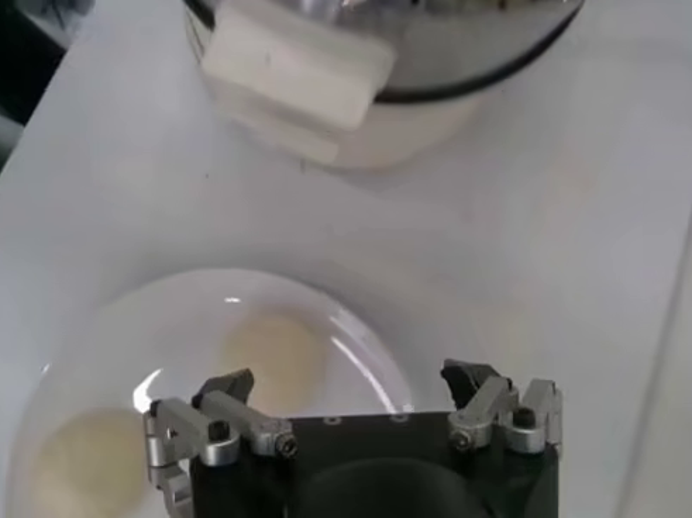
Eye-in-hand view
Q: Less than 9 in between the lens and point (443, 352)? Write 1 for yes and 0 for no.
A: 0
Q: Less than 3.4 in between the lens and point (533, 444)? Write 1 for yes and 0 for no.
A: 0
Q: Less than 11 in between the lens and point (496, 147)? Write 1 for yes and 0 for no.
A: 0
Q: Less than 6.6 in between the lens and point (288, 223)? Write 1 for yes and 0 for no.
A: 0
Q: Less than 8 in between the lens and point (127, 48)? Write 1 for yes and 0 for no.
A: 0
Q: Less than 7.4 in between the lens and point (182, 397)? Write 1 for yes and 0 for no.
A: 0
